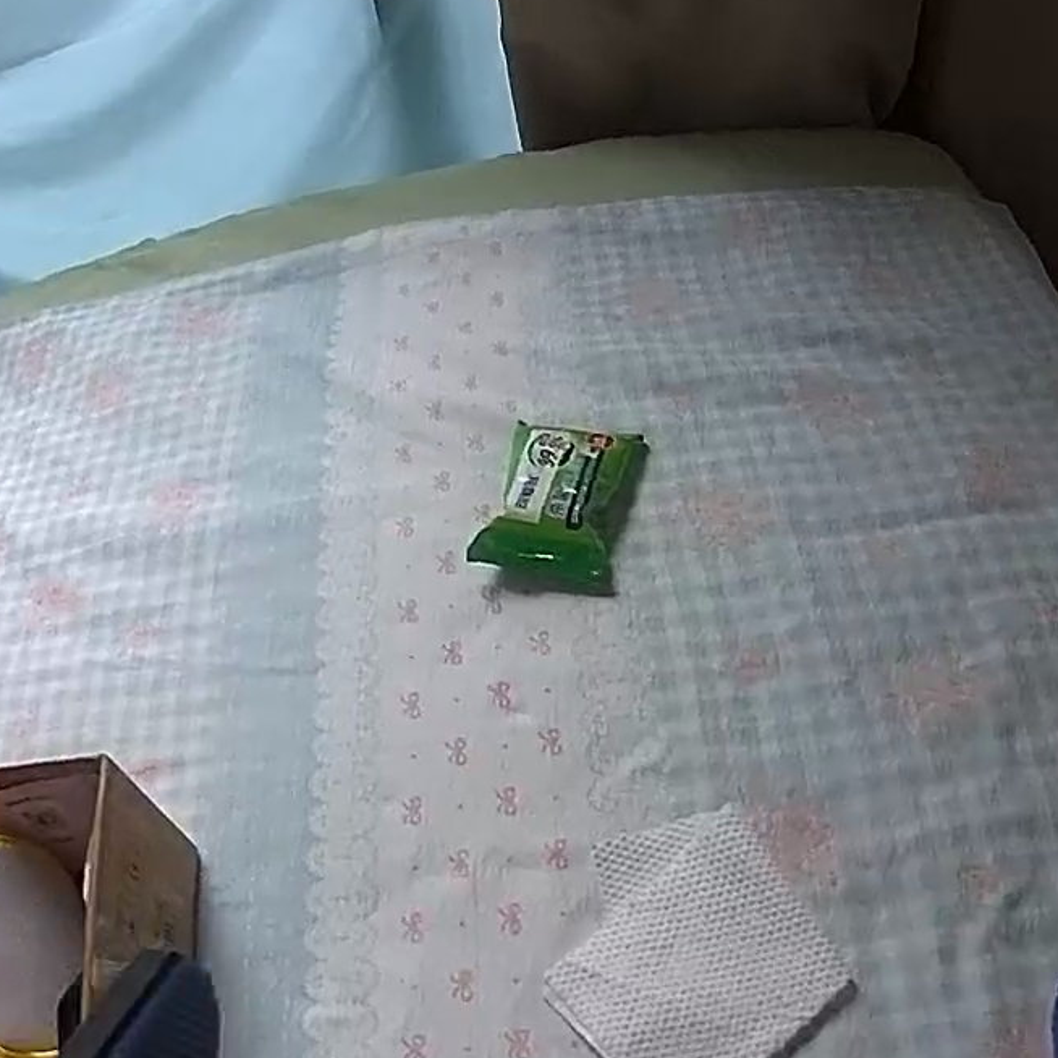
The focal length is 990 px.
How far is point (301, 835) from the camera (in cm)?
47.6
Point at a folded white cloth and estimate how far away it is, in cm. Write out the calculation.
Position in the image: (704, 969)
Edges: (587, 1043), (779, 874)
Size in the image = √((779 − 587)² + (1043 − 874)²) = 256 px
True size ≈ 11.2 cm
Distance = focal length × true size ÷ size in the image = 990 × 11.2 ÷ 256 = 43.3 cm
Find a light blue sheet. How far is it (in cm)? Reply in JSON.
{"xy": [12, 46], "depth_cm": 75.9}
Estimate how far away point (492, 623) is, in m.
0.534
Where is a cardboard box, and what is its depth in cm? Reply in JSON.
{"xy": [139, 869], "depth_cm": 40.0}
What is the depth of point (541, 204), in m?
0.748
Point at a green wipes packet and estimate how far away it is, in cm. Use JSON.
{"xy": [560, 505], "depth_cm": 53.0}
